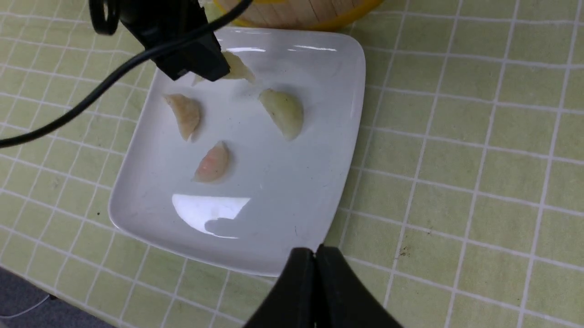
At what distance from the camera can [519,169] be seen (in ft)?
1.069

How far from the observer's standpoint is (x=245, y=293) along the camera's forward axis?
371 mm

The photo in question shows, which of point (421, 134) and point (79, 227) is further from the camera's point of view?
point (79, 227)

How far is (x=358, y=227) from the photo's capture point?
0.354 metres

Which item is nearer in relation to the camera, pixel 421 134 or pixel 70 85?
pixel 421 134

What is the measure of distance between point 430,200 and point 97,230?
0.339m

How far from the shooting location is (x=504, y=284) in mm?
308

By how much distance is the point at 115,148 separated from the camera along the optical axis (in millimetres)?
463

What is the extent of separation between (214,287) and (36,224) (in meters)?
0.242

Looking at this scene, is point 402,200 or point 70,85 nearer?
point 402,200

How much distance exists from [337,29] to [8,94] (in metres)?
0.450

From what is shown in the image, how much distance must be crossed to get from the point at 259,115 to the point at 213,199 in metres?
0.095

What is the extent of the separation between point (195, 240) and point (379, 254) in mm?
173

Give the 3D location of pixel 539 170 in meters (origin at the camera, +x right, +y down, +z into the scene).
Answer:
(0.184, -0.001, 0.321)

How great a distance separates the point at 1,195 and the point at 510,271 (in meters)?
0.555

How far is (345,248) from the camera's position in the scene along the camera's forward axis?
35.3 centimetres

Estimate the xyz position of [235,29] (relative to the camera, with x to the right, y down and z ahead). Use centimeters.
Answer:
(-6.7, -14.7, 42.8)

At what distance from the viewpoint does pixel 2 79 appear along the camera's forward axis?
22.26 inches

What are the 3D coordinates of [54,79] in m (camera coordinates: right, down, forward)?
(-0.314, -0.118, 0.531)

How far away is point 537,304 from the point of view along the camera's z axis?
11.72 inches

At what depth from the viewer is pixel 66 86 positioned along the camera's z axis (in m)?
0.521
